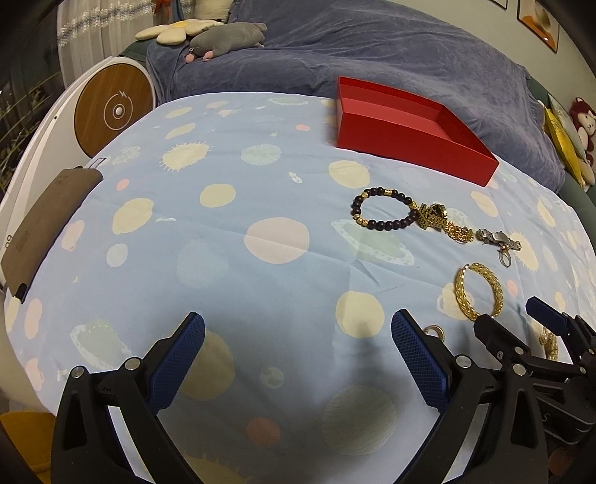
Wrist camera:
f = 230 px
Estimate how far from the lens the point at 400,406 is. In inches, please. Looks like 4.2 in.
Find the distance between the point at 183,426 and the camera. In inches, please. It's roughly 3.6 in from the lens.
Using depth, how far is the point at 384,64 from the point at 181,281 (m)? It's about 1.198 m.
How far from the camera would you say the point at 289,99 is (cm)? Its depth is about 36.8 cm.
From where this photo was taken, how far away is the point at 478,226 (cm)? 20.6 cm, roughly.
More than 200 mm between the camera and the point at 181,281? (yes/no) no
